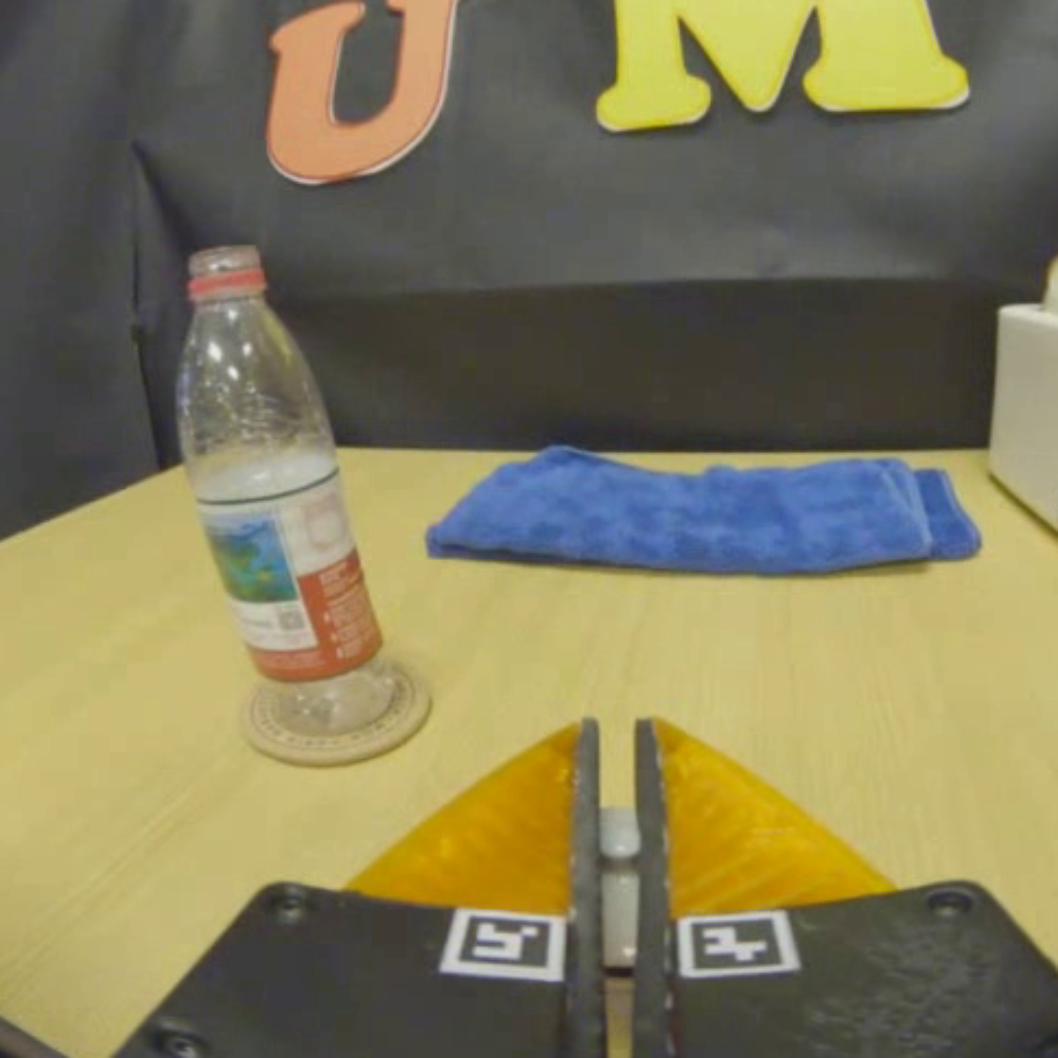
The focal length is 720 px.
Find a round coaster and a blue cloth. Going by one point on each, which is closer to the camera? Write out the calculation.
Round coaster: pixel (300, 748), depth ~ 26.2 cm
Blue cloth: pixel (844, 514), depth ~ 47.2 cm
Comparison: 26.2 < 47.2
Closer to the camera: round coaster
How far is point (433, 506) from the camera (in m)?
0.603
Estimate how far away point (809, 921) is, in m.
0.067
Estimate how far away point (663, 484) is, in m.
0.546
